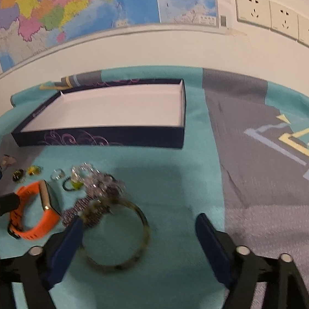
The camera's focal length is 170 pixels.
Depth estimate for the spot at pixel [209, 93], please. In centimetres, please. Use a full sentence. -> The estimated depth of the spot at pixel [209, 93] from the camera is 31.8 cm.
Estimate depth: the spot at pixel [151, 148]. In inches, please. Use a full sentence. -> From the viewpoint of this photo, the spot at pixel [151, 148] is 8.1 in away.
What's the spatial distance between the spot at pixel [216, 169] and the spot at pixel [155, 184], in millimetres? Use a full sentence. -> The actual distance between the spot at pixel [216, 169] and the spot at pixel [155, 184] is close to 69 mm.
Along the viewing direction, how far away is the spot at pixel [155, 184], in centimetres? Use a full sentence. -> The camera sees the spot at pixel [155, 184] at a depth of 16.3 cm.
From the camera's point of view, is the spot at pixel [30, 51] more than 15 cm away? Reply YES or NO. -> YES
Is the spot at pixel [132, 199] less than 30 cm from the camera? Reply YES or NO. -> YES
